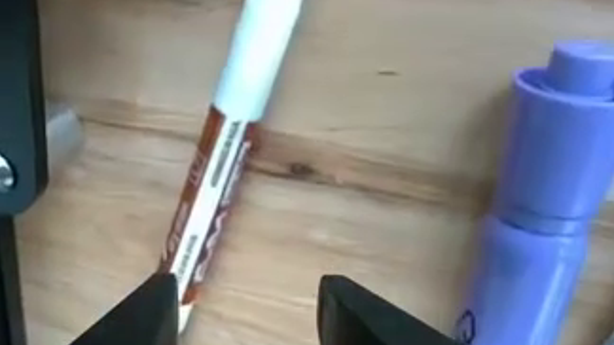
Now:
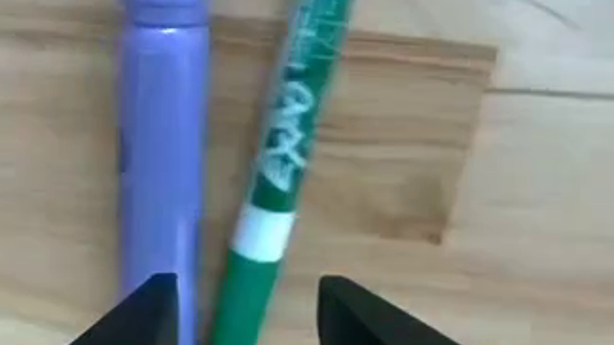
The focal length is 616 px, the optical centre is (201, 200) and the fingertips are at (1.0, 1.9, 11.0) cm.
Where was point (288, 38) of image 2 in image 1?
out of view
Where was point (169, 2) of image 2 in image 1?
[555, 215]
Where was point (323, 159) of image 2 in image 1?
out of view
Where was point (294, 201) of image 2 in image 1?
out of view
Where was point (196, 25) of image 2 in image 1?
[577, 234]
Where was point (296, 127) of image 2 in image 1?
out of view
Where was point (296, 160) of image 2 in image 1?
out of view
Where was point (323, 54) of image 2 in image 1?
out of view
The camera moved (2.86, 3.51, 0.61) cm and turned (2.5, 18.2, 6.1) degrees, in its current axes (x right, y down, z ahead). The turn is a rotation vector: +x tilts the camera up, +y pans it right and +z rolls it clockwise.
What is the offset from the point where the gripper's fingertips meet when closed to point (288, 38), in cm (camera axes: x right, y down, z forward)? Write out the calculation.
Same point in image 1: out of view, so can't triangulate
Estimated depth: about 11.2 cm
Right of the camera = (x - centre x) * depth / focal length = (288 - 201) * 11.2 / 616 = 1.6 cm
Down from the camera = (y - centre y) * depth / focal length = (38 - 200) * 11.2 / 616 = -2.9 cm
From the fingertips = (right, down, depth) - fingertips = (1.6, -2.9, 11.2) - (1.0, 1.9, 11.0) = (0.6, -4.8, 0.2) cm
Would the fingertips close on that exact spot? no
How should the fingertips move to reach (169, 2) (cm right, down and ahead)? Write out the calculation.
Same point in image 1: (555, 215)
Lens distortion: small
With the camera's turn undone = (555, 215) rotated by (-2.5, -18.2, -6.1) degrees = (330, 215)
Parallax in y = 215 - 2 = 213 px
Pixels from centre = 215 - 200 = 15 px
Depth = (focal length * move down - pixels from centre * move ahead) / parallax = (616 * 3.51 - 15 * 0.61) / 213 = (2162.16 - 9.15) / 213 = 2153.01 / 213 = 10.1 cm
Right of the camera = (x - centre x) * depth / focal length = (169 - 201) * 10.1 / 616 = -0.5 cm
Down from the camera = (y - centre y) * depth / focal length = (2 - 200) * 10.1 / 616 = -3.2 cm
From the fingertips = (right, down, depth) - fingertips = (-0.5, -3.2, 10.1) - (1.0, 1.9, 11.0) = (-1.5, -5.1, -0.9) cm
Would the fingertips close on that exact spot? no
